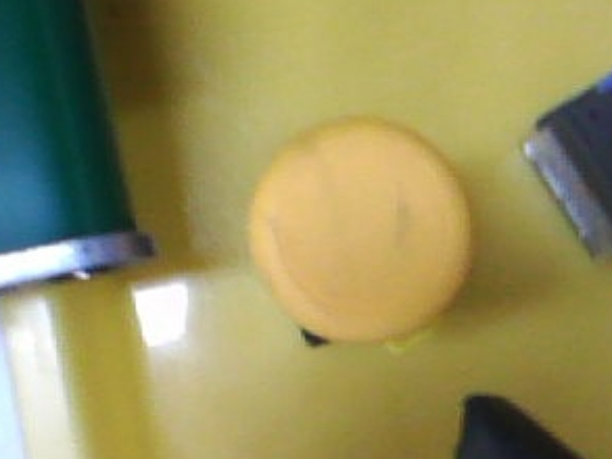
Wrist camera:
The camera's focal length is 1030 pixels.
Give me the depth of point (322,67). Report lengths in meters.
It's roughly 0.256 meters from the lens.

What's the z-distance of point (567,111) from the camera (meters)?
Roughly 0.232 meters.

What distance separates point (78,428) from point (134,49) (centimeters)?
Close to 9.5 centimeters.

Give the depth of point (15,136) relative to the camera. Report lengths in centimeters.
That's 18.4 centimeters.

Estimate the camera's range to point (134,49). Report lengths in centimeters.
Looks like 25.3 centimeters.

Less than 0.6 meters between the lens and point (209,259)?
Yes

